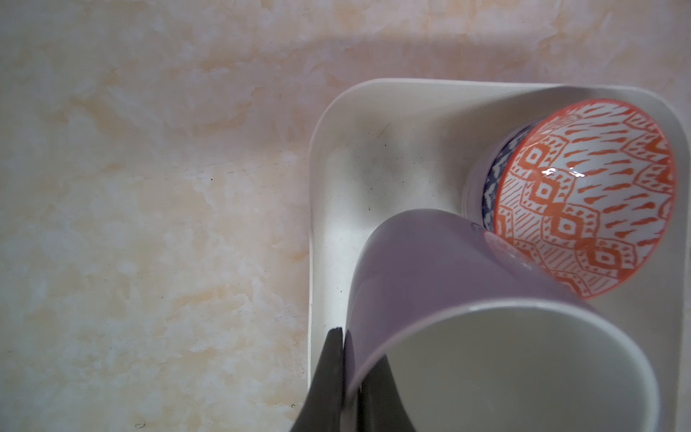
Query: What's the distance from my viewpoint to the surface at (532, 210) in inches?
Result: 7.7
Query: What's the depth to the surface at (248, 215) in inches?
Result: 8.8
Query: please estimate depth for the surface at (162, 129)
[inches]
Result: 8.5
